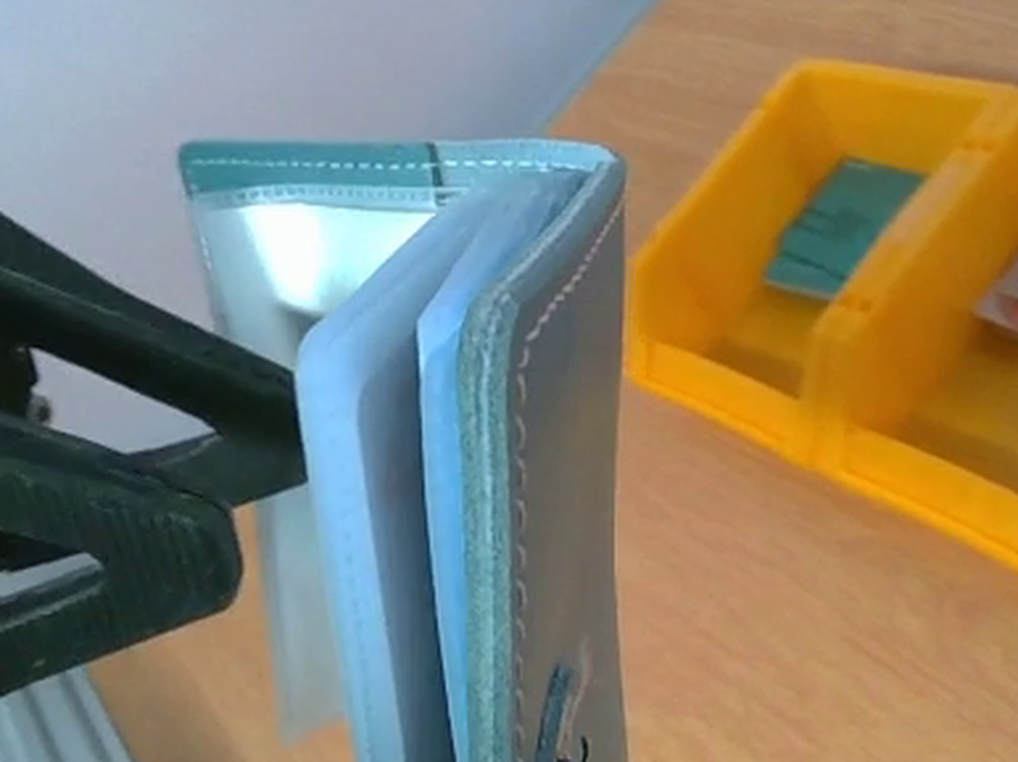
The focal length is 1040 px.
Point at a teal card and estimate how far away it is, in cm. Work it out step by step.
Position in the image: (845, 225)
Opposite edges: (789, 290), (883, 166)
Apparent size = sqrt((883 - 789)^2 + (290 - 166)^2) = 156 px
Real size: about 8.1 cm
Depth = focal length * real size / apparent size = 1040 * 8.1 / 156 = 54.0 cm
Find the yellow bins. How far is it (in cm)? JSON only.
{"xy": [866, 444], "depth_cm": 42.8}
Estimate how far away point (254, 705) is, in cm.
60.0
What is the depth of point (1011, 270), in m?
0.459
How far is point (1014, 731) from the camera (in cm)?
38.4
